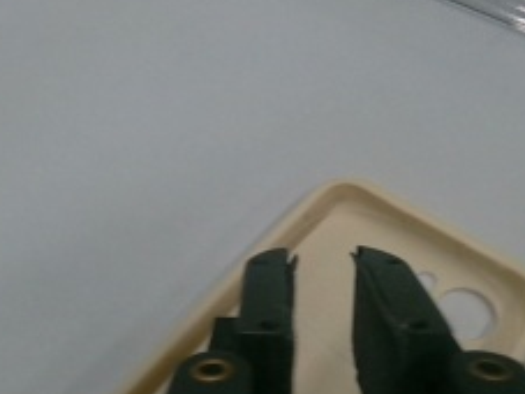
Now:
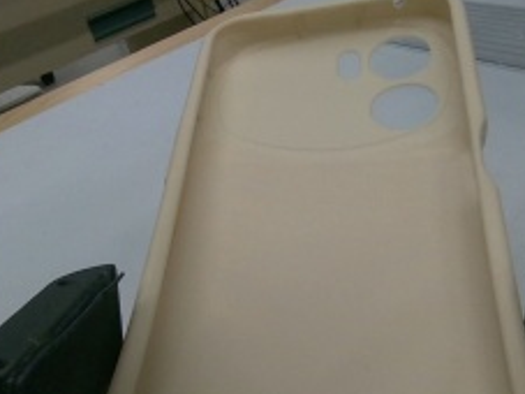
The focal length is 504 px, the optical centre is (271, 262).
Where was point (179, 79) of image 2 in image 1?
out of view
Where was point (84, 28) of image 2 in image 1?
out of view
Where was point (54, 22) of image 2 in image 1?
out of view
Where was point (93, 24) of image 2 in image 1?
out of view
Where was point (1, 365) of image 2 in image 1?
on the gripper
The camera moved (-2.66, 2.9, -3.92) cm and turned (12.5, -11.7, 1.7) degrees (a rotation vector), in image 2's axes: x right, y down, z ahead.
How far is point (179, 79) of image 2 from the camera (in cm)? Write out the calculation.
In image 1: out of view, so can't triangulate
Depth ~ 38.7 cm
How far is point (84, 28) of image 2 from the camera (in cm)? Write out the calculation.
In image 1: out of view, so can't triangulate
Depth ~ 136.5 cm
